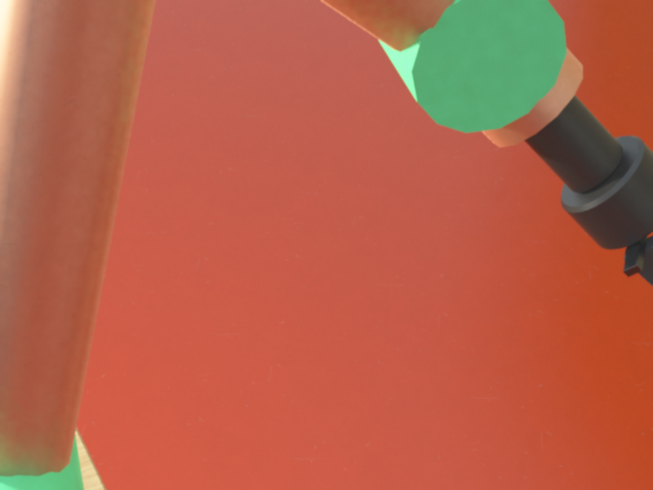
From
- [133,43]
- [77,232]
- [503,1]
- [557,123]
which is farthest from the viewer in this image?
[557,123]

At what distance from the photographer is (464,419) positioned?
2077mm

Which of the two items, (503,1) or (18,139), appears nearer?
(18,139)

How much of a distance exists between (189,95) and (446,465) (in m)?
1.196

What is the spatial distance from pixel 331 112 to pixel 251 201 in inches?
14.88

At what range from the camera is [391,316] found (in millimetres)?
2277

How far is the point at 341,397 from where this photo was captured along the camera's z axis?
2.111 m

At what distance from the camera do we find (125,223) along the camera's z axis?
247.7cm

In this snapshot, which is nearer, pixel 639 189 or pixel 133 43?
pixel 133 43

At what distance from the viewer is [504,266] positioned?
7.876 feet

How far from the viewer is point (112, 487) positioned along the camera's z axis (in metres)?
1.941

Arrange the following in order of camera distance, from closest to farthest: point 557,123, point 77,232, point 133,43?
point 133,43 → point 77,232 → point 557,123

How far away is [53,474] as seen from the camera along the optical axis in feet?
2.384

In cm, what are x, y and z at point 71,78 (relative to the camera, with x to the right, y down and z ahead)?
(-11.3, -7.4, 57.9)

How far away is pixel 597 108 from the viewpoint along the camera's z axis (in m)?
2.868

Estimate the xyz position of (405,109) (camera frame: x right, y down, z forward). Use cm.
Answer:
(17.2, -29.5, 284.1)

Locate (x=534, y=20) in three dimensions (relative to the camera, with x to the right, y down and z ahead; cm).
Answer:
(11.3, -12.2, 70.6)

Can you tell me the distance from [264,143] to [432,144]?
35.1 cm

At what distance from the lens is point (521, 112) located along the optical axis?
2.431 feet

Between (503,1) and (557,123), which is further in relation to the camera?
(557,123)

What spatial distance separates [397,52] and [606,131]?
145 millimetres

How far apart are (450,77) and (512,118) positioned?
0.051m

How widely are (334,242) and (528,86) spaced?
1.721 meters
